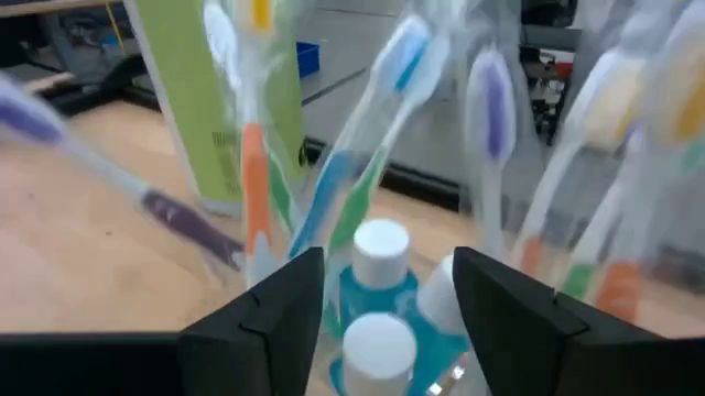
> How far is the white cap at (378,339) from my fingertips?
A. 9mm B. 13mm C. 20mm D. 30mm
D. 30mm
